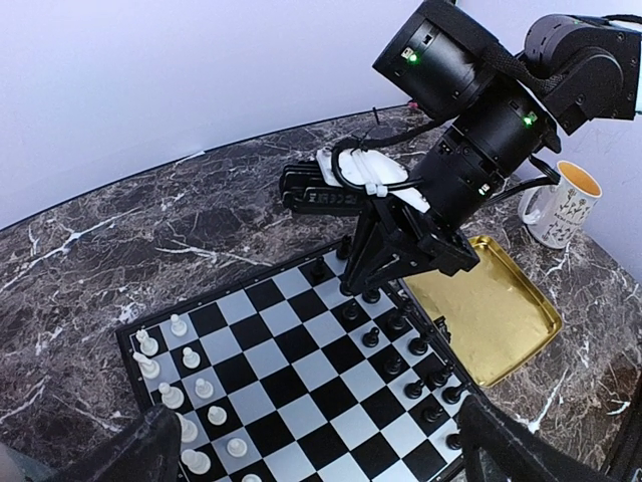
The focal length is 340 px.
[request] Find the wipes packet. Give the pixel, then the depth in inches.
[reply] This photo doesn't show any wipes packet.
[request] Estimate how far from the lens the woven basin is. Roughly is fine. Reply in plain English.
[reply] I'd need a view that shows the woven basin, and this one doesn't.
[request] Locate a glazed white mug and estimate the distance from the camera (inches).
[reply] <562, 206>, 16 inches
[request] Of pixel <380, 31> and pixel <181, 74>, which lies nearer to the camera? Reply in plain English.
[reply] That's pixel <181, 74>.
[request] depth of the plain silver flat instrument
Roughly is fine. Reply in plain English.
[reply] The camera can't see the plain silver flat instrument from here.
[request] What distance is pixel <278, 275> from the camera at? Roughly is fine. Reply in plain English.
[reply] Roughly 14 inches from the viewpoint.
